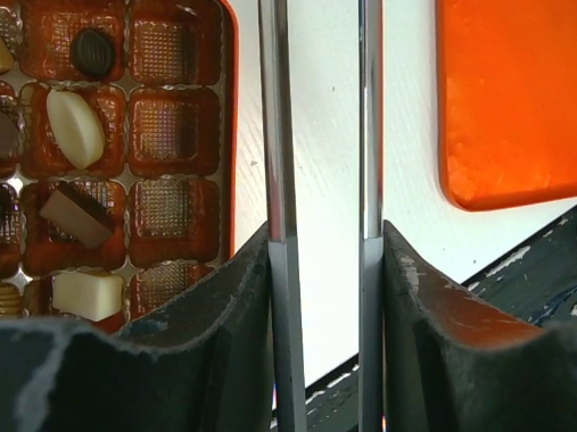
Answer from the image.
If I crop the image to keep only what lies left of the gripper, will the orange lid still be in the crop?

no

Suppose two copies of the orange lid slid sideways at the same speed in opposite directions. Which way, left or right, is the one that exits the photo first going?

right

